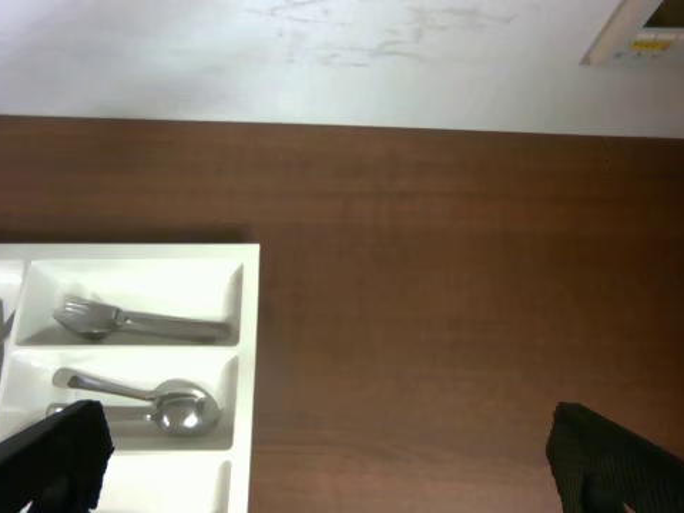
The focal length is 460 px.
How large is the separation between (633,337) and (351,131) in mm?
435

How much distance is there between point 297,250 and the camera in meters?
0.58

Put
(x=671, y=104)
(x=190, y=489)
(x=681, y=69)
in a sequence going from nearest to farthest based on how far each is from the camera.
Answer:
(x=190, y=489), (x=681, y=69), (x=671, y=104)

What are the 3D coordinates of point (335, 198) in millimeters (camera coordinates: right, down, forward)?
(-9, -75, 604)

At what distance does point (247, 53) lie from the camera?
1.728 feet

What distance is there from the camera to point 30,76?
1.840ft

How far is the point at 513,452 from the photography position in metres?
0.51

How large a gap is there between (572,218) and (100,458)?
0.63 m

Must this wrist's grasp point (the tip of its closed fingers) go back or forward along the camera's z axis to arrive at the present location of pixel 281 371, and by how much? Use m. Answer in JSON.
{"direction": "forward", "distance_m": 0.428}

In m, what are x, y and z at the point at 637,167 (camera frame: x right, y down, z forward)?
(0.403, -0.122, 0.643)

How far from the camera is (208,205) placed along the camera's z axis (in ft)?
1.95

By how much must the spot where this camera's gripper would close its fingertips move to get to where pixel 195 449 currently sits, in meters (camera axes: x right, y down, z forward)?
(-0.140, 0.156, 0.354)

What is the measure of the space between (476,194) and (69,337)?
53.0 centimetres

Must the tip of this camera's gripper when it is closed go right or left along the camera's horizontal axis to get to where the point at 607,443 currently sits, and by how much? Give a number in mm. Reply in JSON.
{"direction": "right", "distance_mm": 48}

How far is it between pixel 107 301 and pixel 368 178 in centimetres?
36.0

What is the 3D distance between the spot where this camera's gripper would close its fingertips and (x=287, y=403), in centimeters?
43.9

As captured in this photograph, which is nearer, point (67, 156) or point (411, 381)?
point (411, 381)

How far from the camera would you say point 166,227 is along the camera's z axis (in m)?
0.58

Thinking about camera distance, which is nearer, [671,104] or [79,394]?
[79,394]

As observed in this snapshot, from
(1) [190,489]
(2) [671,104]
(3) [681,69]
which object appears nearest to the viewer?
(1) [190,489]

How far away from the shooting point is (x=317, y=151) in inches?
24.77

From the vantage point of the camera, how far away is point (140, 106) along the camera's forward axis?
2.003 feet

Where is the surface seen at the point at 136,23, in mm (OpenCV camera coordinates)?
(-223, -252, 487)

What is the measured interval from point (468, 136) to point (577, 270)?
22.8 cm

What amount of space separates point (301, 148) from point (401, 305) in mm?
251

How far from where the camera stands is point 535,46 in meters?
0.51
